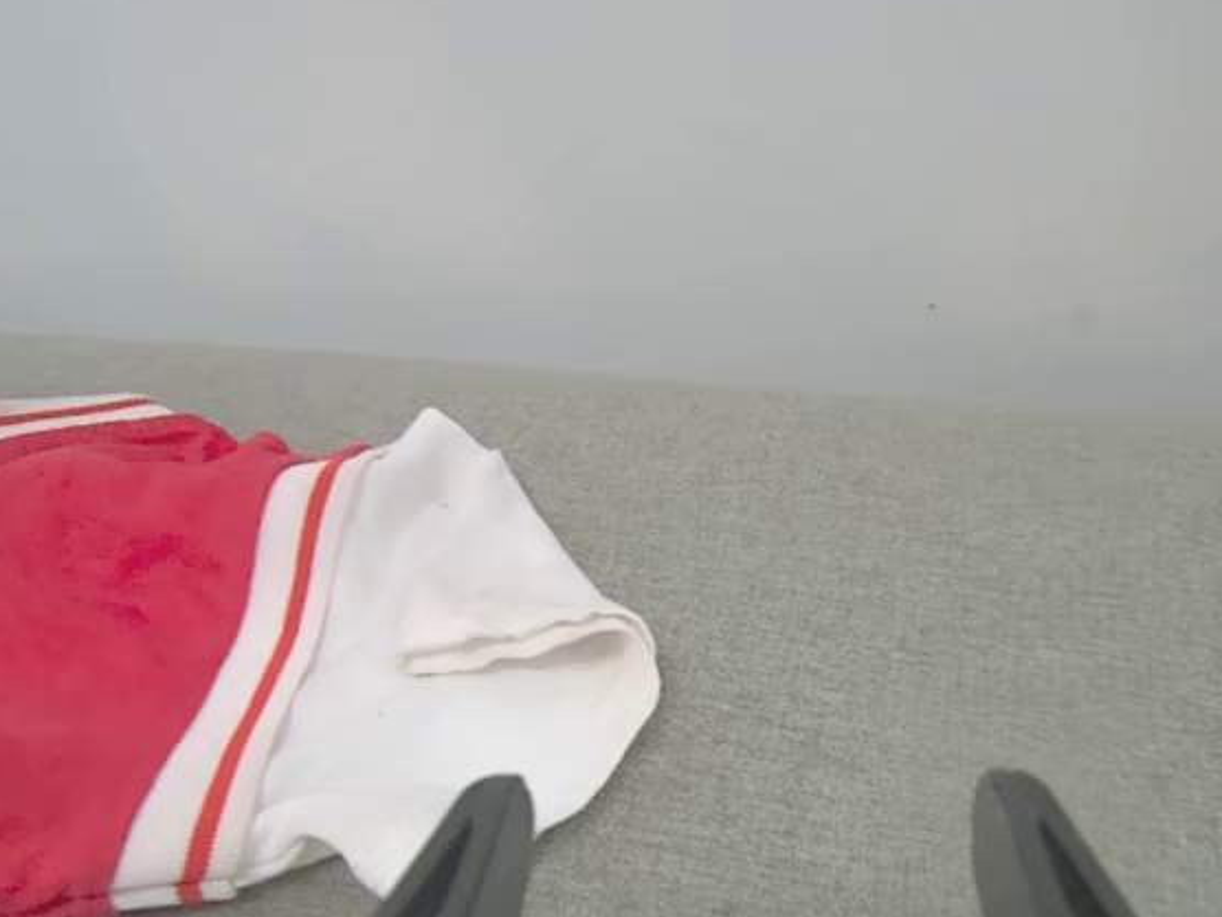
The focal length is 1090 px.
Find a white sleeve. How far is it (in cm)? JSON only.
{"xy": [480, 678], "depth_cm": 23.5}
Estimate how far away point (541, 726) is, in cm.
22.7
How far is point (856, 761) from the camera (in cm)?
23.0
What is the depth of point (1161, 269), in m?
0.462
